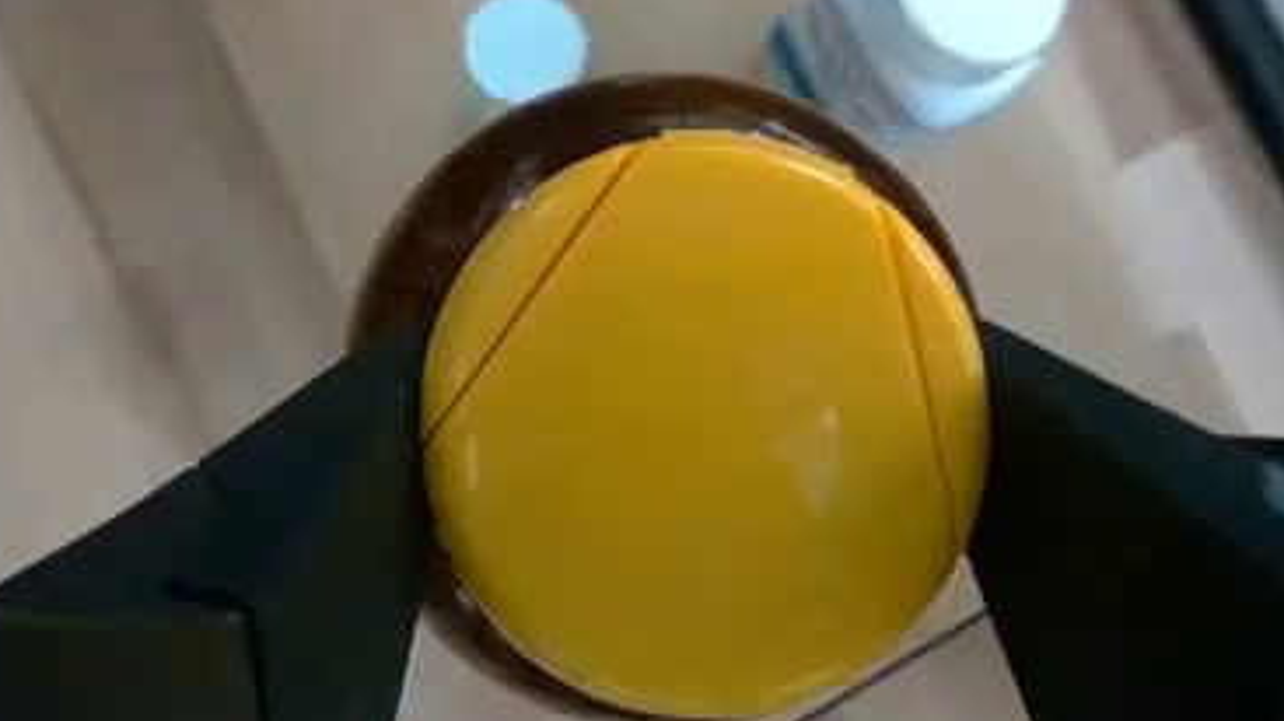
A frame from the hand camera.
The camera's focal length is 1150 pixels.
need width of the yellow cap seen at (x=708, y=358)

4.5 centimetres

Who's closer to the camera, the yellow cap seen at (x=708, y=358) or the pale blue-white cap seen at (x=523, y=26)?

The yellow cap

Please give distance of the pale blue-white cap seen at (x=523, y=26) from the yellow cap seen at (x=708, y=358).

16.6 centimetres

